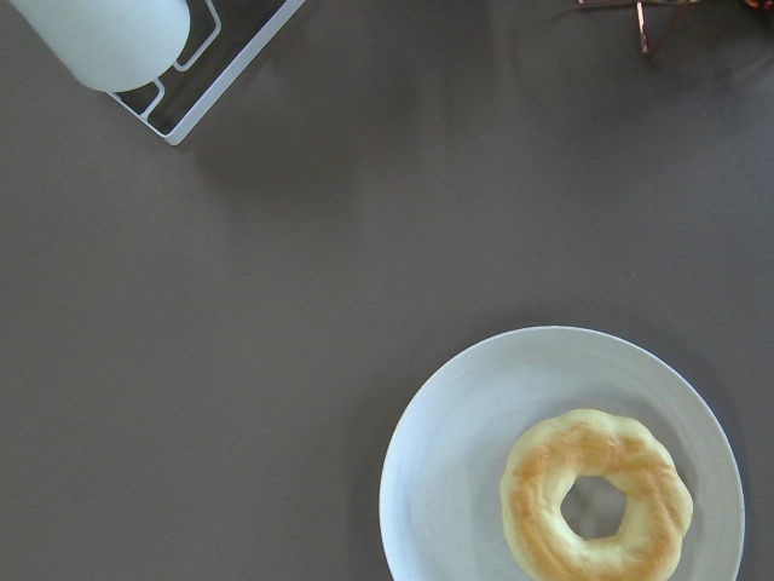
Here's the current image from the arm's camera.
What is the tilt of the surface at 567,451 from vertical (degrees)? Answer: 84°
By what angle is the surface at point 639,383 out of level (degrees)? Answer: 29°
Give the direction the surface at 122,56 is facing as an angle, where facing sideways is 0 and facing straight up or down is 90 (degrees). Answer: 21°
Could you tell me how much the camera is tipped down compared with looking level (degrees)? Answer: 79°
